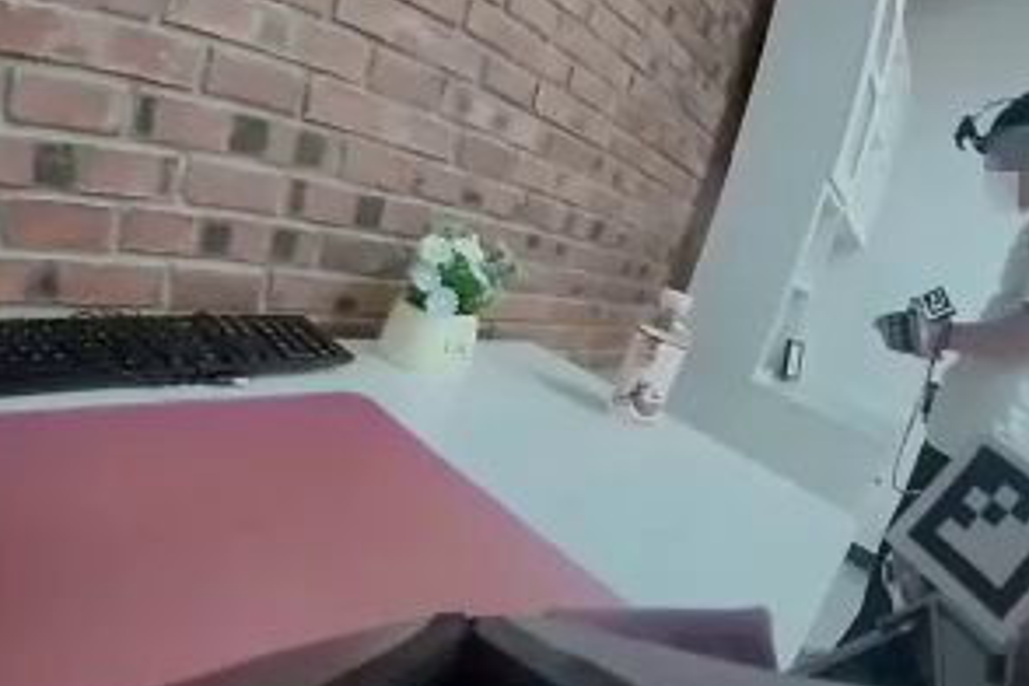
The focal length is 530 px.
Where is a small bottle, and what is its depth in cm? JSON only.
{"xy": [663, 341], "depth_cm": 64.9}
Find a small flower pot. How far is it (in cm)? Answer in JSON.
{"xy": [414, 341], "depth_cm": 64.7}
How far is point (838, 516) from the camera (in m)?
0.580
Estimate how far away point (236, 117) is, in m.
0.513
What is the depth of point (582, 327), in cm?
117.4
